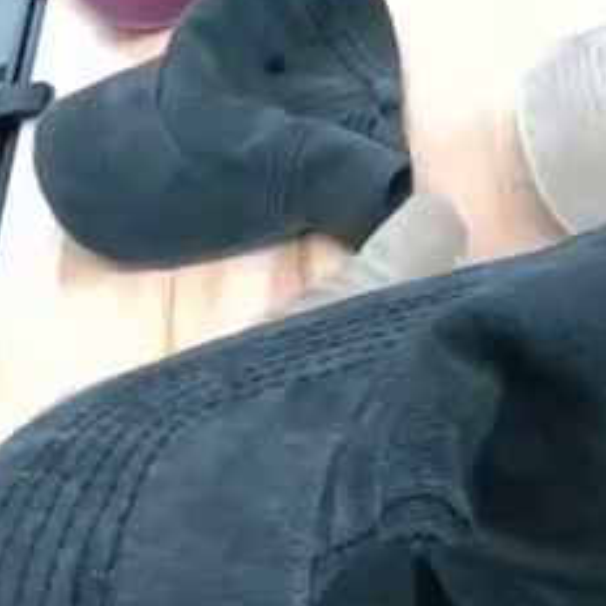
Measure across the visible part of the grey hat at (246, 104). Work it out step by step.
Real span ≈ 18.6 cm
Endpoints: (38, 128), (399, 88)
Span in pixels = √((399 - 38)² + (128 - 88)²) = 363 px
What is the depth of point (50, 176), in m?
0.434
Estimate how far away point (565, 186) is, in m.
0.349
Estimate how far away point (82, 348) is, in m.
0.421
